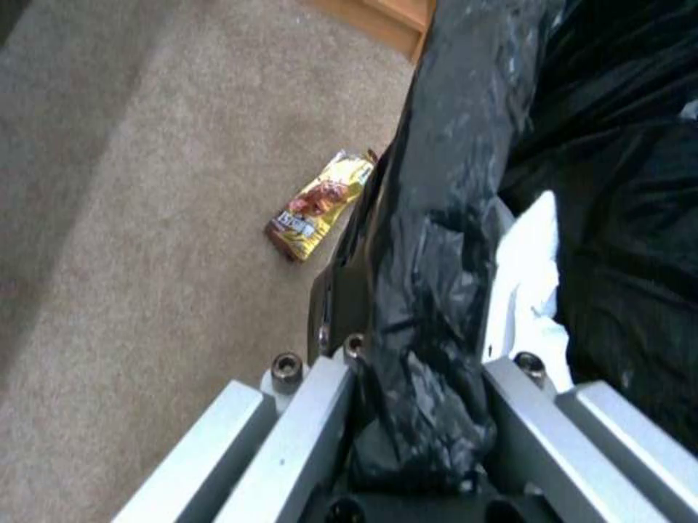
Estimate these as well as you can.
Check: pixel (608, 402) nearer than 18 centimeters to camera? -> Yes
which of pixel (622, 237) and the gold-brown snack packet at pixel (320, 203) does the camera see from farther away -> The gold-brown snack packet at pixel (320, 203) is further.
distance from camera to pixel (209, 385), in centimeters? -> Around 45.2 centimeters.
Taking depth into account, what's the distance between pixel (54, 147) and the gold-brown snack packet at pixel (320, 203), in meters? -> That's roughly 0.367 meters.
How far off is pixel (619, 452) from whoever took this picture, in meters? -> That's 0.069 meters.
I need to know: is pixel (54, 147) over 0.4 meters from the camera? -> Yes
